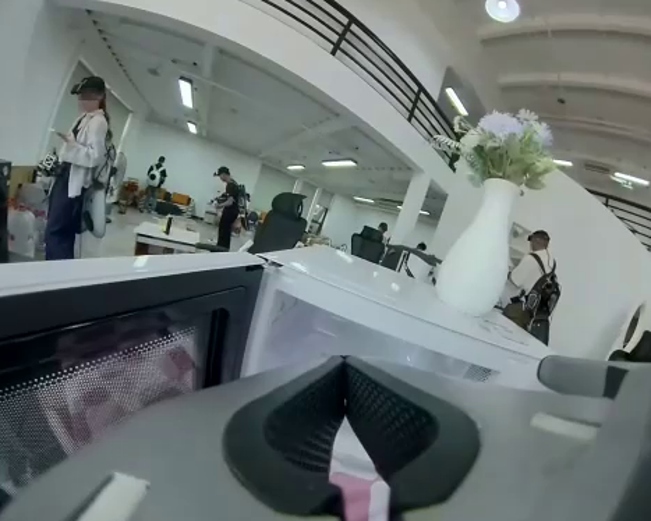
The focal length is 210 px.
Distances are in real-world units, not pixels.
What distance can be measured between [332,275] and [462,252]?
190 mm

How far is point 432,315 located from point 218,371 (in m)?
0.242

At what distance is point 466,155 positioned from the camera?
11.00 inches

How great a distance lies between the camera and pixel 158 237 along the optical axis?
1529 mm

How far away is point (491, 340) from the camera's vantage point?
0.176m

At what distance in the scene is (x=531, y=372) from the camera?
16.5cm

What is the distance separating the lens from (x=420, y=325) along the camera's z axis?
0.194 meters

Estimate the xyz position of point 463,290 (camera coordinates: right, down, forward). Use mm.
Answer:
(190, 42, 255)

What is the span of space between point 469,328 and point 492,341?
3.1 cm

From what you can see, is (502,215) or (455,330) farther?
(502,215)

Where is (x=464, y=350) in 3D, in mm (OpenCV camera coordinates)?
(145, 96, 185)

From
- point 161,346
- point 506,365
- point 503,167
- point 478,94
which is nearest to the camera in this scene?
point 161,346

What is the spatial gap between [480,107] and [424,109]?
1447mm

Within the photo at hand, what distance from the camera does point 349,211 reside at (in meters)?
4.615

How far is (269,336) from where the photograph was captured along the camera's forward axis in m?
0.247

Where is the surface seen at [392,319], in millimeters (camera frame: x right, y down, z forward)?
(67, 60, 201)

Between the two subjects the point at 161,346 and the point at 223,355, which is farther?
the point at 223,355

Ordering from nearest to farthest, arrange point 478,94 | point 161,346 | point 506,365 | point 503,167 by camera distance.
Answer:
point 161,346 → point 506,365 → point 503,167 → point 478,94

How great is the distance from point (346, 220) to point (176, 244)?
3.523 meters

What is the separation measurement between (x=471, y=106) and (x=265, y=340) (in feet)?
15.050

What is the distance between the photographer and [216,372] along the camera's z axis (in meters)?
0.207

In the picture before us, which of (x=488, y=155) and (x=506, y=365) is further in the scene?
(x=488, y=155)

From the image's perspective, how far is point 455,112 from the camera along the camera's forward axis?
2.810 meters
